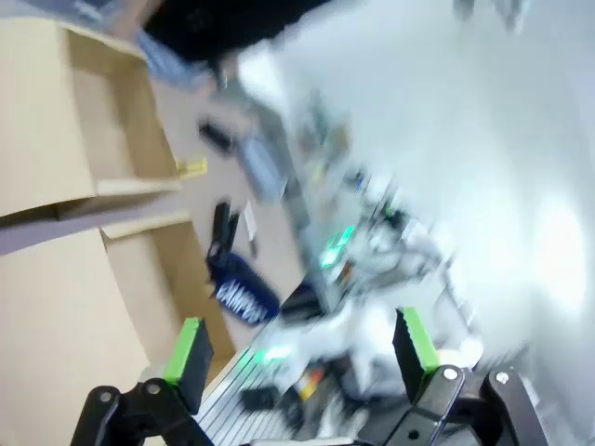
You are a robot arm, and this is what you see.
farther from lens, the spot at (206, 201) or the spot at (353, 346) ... the spot at (353, 346)
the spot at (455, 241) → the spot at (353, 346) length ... 105.3 in
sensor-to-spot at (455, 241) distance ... 126.1 in
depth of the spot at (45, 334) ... 9.0 in
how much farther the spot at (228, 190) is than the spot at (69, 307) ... 21.7 in
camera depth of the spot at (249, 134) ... 40.1 in
